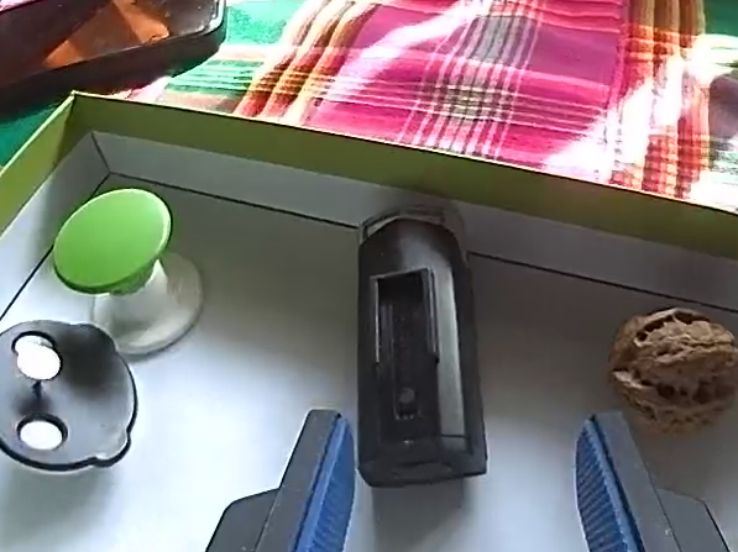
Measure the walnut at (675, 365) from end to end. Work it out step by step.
Actual size ~ 2.6 cm
Endpoints: (646, 422), (702, 316)
Size in pixels = sqrt((702 - 646)**2 + (422 - 316)**2) = 120 px
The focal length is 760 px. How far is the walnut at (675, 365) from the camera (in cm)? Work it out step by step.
Depth = focal length * actual size / size in pixels = 760 * 2.6 / 120 = 16.5 cm
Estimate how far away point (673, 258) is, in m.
0.182
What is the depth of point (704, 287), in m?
0.186
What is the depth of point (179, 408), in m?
0.181
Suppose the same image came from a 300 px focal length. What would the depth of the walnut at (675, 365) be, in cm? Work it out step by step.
Depth = focal length * actual size / size in pixels = 300 * 2.6 / 120 = 6.5 cm
